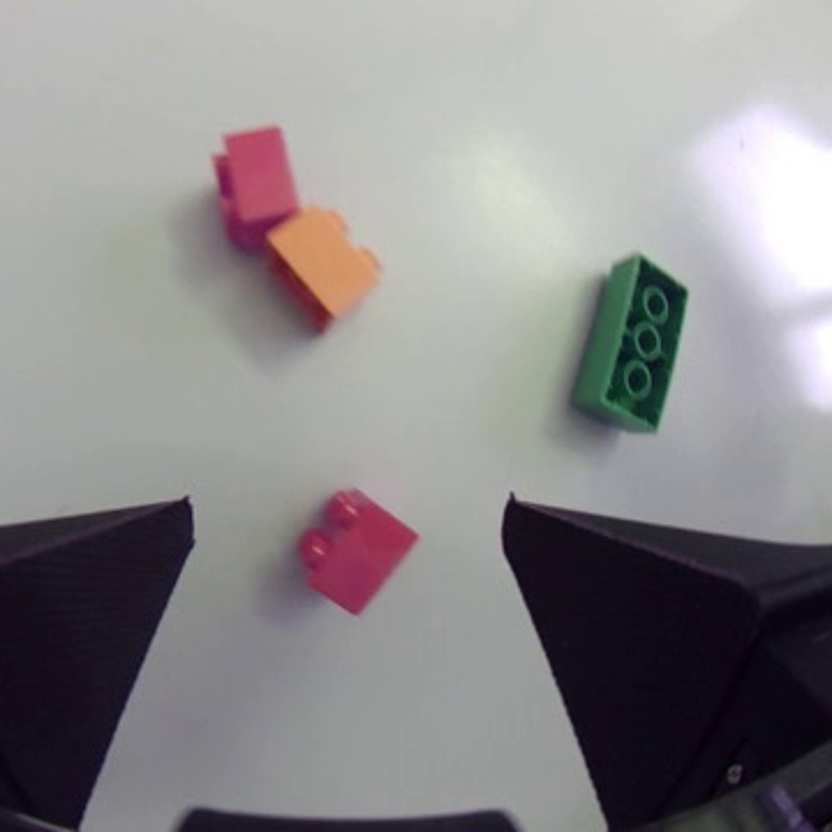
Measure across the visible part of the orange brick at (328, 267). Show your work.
Physical span: about 3.3 cm
Edges: (289, 218), (356, 303)
Span in pixels = sqrt((356 - 289)^2 + (303 - 218)^2) = 108 px
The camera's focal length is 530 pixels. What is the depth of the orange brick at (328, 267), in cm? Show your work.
Depth = focal length * physical span / span in pixels = 530 * 3.3 / 108 = 16.2 cm
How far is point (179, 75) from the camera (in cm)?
18.2
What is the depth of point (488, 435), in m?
0.188
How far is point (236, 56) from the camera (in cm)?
18.6
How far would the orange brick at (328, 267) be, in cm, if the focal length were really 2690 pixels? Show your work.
Depth = focal length * physical span / span in pixels = 2690 * 3.3 / 108 = 82.2 cm
